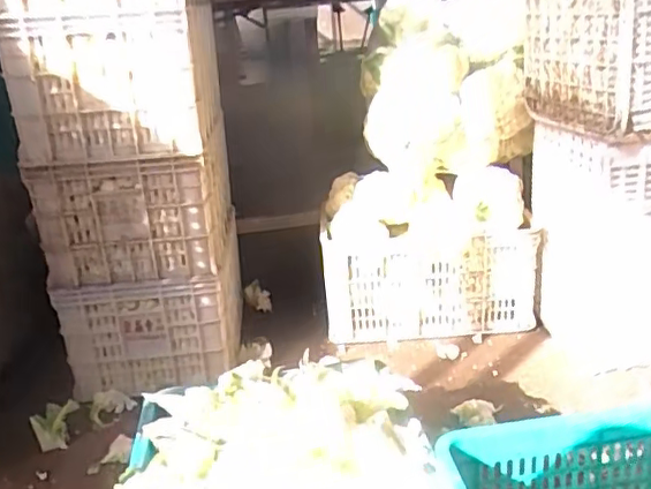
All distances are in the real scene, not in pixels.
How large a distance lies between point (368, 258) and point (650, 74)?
0.725 metres

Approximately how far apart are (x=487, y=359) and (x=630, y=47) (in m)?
0.757

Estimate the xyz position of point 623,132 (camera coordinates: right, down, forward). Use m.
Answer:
(0.556, -0.209, 1.180)

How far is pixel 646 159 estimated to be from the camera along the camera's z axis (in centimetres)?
123.0

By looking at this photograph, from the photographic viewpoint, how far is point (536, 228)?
1.522m

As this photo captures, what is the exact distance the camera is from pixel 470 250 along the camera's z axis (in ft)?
5.015

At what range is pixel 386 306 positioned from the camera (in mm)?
1601

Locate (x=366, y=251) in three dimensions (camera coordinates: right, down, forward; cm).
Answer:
(10.1, 1.8, 156.5)

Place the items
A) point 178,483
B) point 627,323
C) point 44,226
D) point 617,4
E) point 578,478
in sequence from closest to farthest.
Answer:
point 178,483 < point 578,478 < point 617,4 < point 44,226 < point 627,323

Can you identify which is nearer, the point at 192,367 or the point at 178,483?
the point at 178,483

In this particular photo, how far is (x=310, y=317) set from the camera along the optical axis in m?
1.719

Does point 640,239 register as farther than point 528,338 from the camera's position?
No

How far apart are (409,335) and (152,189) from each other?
2.402ft

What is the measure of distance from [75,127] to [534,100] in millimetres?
949

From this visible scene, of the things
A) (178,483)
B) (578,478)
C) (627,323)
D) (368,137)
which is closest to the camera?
(178,483)

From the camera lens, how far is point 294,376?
0.946 m

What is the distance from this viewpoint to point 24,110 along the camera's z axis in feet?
4.040

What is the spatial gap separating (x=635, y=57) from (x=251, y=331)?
1.147 meters

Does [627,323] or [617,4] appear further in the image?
[627,323]

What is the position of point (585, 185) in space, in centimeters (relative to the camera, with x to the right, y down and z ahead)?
(57.2, -13.0, 139.7)

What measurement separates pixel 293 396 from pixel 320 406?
0.163ft

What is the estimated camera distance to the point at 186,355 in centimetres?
142.0

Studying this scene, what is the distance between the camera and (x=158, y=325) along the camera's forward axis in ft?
4.555
